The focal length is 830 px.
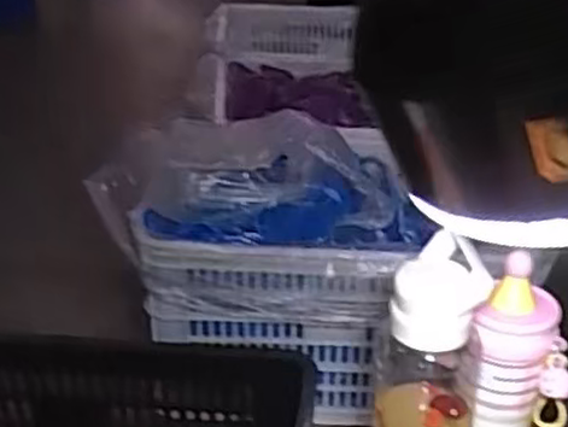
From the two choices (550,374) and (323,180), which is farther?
(323,180)

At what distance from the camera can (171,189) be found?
3.461 feet

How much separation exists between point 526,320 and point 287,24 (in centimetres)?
121.5

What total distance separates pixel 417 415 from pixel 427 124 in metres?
0.619

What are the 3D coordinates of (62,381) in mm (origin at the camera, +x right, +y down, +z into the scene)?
(-227, 174, 868)

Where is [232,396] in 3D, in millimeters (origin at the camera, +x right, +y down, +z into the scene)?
(-55, 194, 873)

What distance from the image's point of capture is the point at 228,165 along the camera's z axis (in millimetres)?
1008

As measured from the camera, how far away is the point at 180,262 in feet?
3.442

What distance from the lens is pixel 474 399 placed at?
758mm

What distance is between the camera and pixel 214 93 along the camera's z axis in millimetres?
1514

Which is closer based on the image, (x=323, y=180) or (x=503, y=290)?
(x=503, y=290)

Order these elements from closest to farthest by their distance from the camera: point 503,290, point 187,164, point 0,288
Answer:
point 503,290 < point 187,164 < point 0,288

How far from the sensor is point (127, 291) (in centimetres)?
146.6

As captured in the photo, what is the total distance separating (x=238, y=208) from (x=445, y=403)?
406 millimetres

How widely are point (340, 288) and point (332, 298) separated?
17 millimetres

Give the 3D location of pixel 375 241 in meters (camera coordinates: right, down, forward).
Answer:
(0.120, 0.037, 1.072)

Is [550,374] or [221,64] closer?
[550,374]

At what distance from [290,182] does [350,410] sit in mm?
357

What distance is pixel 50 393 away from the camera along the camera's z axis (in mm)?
884

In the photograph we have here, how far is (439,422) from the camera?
720 millimetres

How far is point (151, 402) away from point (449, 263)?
0.394 meters

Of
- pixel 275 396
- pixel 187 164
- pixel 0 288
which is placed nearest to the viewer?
pixel 275 396

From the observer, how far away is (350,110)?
141.0cm
